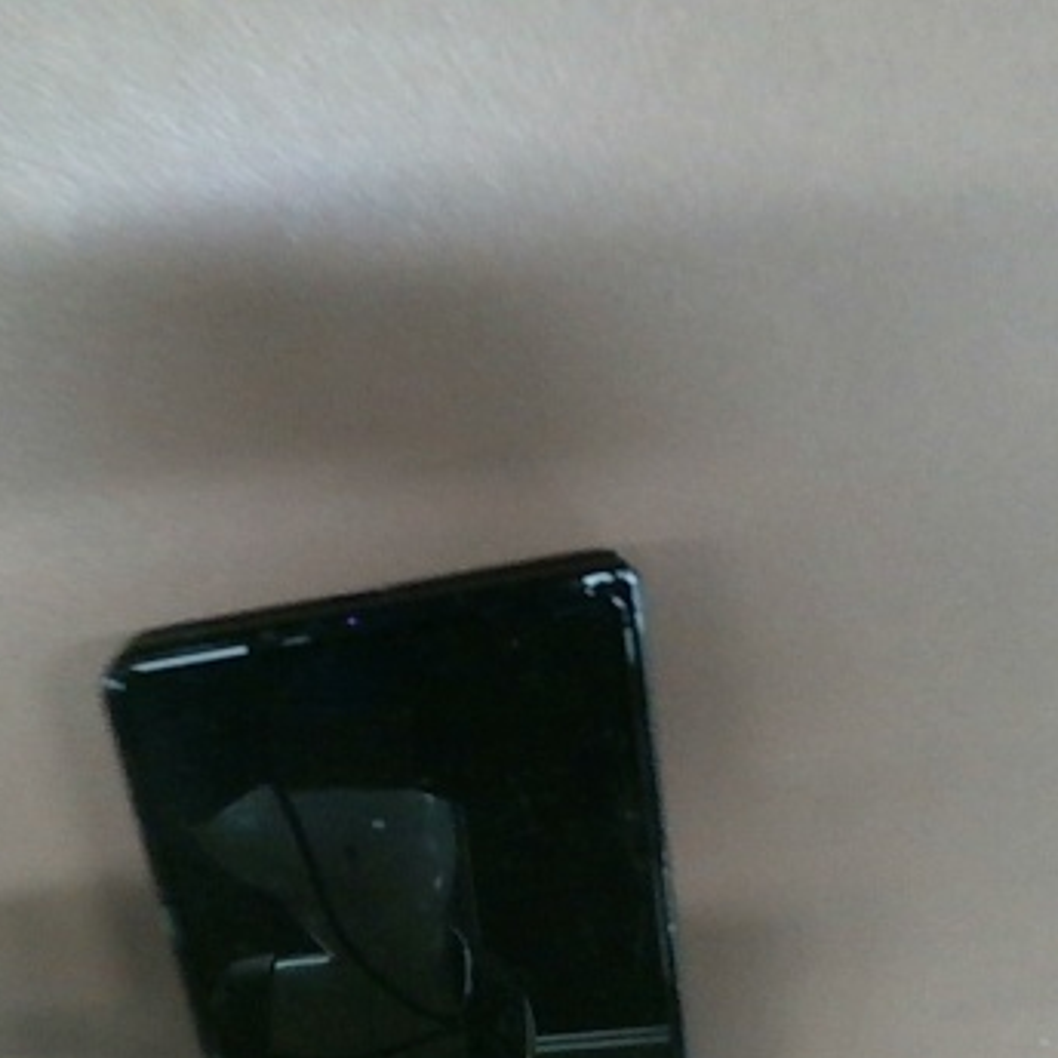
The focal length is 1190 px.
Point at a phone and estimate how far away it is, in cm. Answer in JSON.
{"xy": [398, 795], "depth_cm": 16.2}
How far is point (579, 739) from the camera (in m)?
0.16
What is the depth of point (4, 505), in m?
0.15
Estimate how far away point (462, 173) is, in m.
0.14
